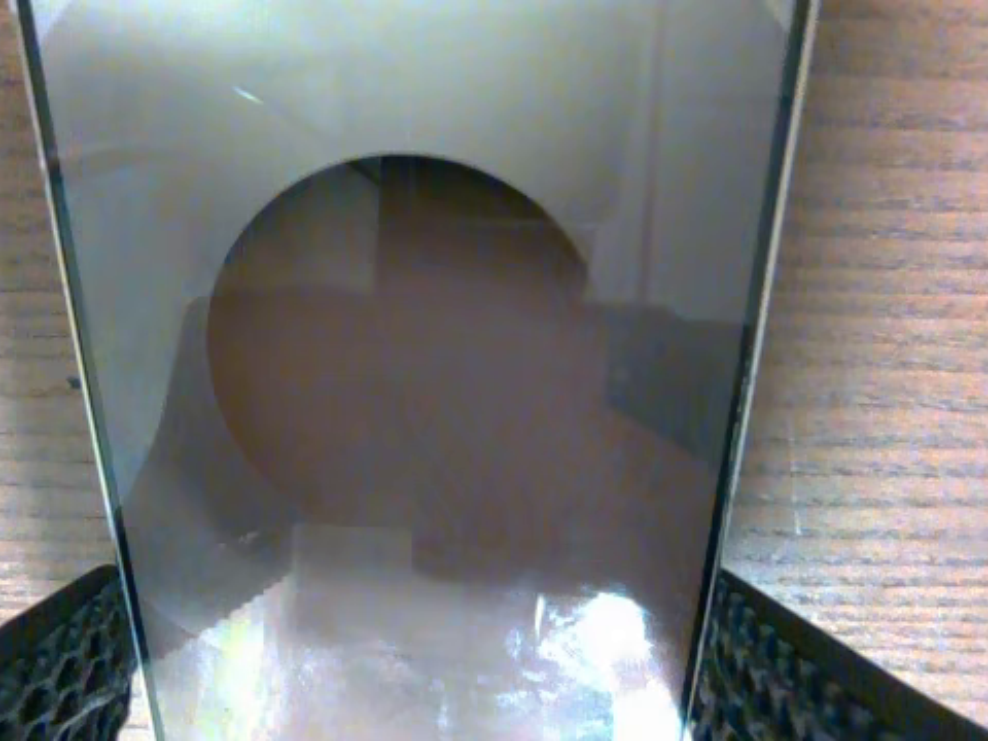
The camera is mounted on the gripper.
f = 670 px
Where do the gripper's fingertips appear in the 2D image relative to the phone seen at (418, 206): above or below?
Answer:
Below.
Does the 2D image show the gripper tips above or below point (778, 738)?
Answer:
Above.
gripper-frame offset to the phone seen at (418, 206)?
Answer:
Right by 0.1cm / up by 5.5cm / forward by 0.7cm.
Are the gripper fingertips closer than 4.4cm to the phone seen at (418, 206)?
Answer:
No.
